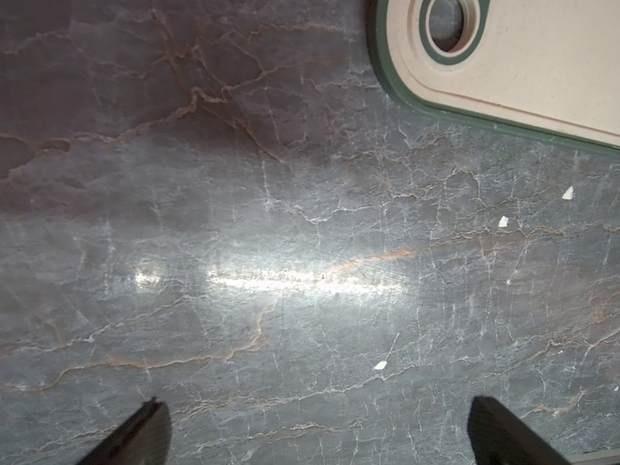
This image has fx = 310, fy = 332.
Input: Compute the depth of pixel 348,89 in camera coordinates. Measure in centimetres. Just the number.
Output: 14.8
Input: What's the z-distance of pixel 578,213 from the camera? Measure in centimetres. Just the number.
Output: 20.3
Input: Does the camera see pixel 120,32 from a shorter distance than pixel 424,228?
Output: yes
Input: What's the range from the camera to pixel 337,53? Measure in centimetres. Just the number.
Output: 14.2
Input: distance camera pixel 383,235
Measure in centimetres. Just the number.
Output: 17.7
Input: Give me the range from the camera to pixel 200,37. Measure in centimetres. Just the number.
Output: 13.0
Input: Give the 3D distance separating pixel 337,53 and pixel 578,213. Measure in centimetres. Just the number.
Output: 18.8
